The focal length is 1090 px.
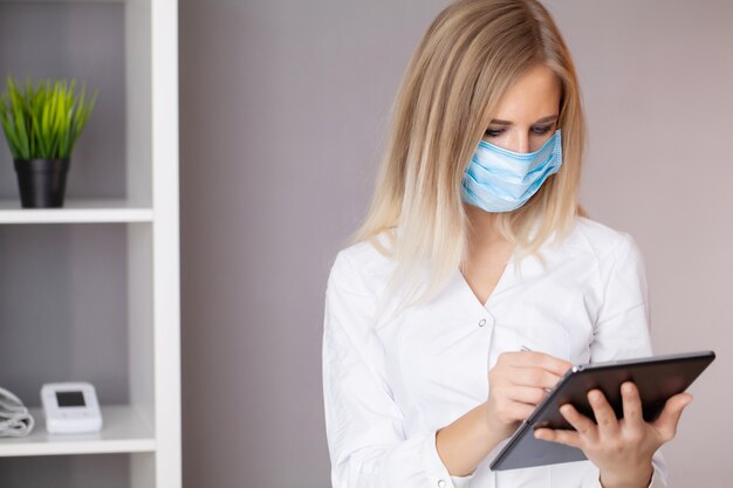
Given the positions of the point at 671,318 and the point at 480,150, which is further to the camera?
the point at 671,318

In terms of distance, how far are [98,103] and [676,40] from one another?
61.0 inches

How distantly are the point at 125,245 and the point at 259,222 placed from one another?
1.10 ft

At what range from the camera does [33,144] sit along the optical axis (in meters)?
2.32

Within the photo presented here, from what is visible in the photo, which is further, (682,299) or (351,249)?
(682,299)

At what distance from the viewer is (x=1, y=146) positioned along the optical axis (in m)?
2.63

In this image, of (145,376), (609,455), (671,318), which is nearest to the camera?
(609,455)

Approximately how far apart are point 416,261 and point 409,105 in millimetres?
255

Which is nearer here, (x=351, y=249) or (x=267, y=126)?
(x=351, y=249)

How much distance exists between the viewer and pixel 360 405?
1.77 meters

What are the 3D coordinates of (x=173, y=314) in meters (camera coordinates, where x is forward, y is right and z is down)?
(2.31, -0.41, 0.15)

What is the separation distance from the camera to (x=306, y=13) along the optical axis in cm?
277

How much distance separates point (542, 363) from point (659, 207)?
167 centimetres

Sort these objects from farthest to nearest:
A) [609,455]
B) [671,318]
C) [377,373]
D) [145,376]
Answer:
[671,318]
[145,376]
[377,373]
[609,455]

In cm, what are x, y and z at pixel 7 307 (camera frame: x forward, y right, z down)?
(268, -88, 15)

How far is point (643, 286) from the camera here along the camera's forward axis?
5.84 ft

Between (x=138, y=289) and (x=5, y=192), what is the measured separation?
1.36 feet

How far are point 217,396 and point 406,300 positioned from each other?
1.13 m

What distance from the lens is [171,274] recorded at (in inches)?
90.7

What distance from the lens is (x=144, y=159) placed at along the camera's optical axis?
2445 mm

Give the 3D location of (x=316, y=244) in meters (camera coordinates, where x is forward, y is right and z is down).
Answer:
(2.82, -0.13, 0.00)

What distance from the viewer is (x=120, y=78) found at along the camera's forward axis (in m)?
2.69

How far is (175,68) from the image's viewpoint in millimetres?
2264
